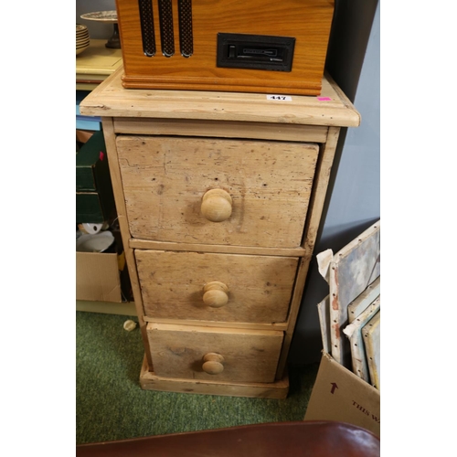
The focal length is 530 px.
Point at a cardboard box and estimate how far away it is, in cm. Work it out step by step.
Pixel: (344, 398)
Edge pixels: (316, 378), (380, 423)
Size in pixels = sqrt((380 - 316)**2 + (423 - 378)**2) = 78 px
Real size ~ 15.4 cm
Distance = focal length * real size / size in pixels = 530 * 15.4 / 78 = 104.6 cm
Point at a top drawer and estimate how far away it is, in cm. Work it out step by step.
Pixel: (233, 186)
Edge pixels: (123, 185), (310, 194)
Size in pixels = sqrt((310 - 123)**2 + (194 - 185)**2) = 187 px
Real size ~ 33.6 cm
Distance = focal length * real size / size in pixels = 530 * 33.6 / 187 = 95.2 cm
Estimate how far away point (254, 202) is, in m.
0.976
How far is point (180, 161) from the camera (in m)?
0.936
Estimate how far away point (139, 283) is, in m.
1.117
